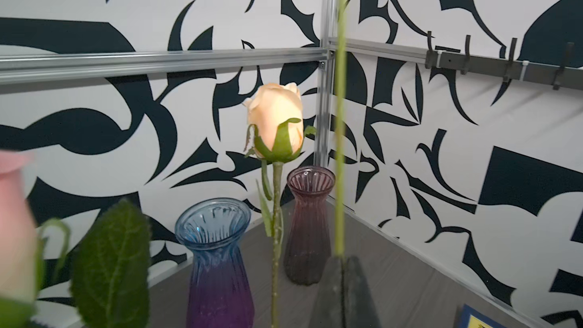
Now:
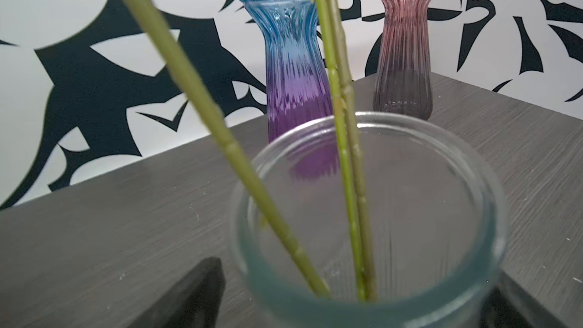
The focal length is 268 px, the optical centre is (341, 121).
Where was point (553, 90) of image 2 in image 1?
[417, 233]
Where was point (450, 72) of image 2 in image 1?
[351, 202]
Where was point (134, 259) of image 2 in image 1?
out of view
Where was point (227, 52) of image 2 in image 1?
[146, 217]
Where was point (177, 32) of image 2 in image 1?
[97, 211]
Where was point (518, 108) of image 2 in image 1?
[392, 255]
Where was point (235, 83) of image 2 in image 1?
[151, 243]
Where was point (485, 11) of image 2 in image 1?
[373, 167]
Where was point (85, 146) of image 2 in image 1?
out of view
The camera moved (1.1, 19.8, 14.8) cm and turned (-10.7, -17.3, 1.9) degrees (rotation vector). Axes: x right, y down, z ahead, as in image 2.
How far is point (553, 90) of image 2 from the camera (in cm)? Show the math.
In image 1: (417, 233)
Lens distortion: small, but non-square pixels can throw off triangulation
Estimated depth ≈ 52.3 cm
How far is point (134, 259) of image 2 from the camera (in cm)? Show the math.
In image 1: out of view, so can't triangulate
Estimated depth ≈ 28.6 cm
